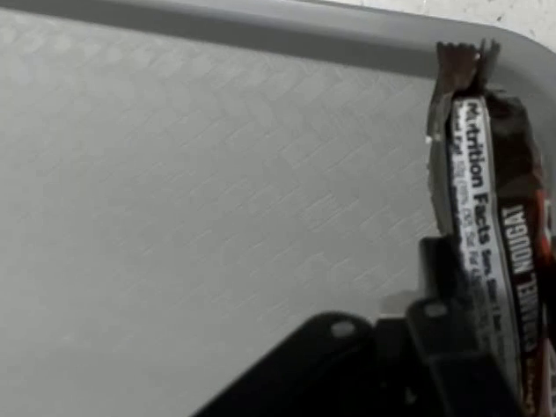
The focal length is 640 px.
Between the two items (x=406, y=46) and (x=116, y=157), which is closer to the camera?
(x=406, y=46)

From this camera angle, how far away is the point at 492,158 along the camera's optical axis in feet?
0.472

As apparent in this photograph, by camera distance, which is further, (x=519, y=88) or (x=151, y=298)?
(x=151, y=298)

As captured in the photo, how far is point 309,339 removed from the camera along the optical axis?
11.9 cm

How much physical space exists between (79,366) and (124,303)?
0.037 meters

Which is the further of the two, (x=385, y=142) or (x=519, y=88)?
(x=385, y=142)

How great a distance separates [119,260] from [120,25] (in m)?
0.096

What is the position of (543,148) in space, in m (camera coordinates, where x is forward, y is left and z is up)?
(0.227, -0.098, 0.023)

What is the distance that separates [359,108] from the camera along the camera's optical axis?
0.243m

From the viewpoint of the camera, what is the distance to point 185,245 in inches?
10.74

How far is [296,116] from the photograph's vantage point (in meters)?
0.251

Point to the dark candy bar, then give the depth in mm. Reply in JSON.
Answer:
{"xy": [482, 157], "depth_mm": 144}

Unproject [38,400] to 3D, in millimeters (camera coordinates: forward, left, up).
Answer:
(305, 104, -85)

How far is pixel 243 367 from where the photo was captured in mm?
274

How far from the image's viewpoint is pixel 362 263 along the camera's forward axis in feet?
0.826

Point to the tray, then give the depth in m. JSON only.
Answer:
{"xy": [75, 193], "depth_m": 0.284}

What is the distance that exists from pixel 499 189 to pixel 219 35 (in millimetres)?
145

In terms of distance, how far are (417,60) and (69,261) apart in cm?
16.8

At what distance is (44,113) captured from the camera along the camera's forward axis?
0.924ft
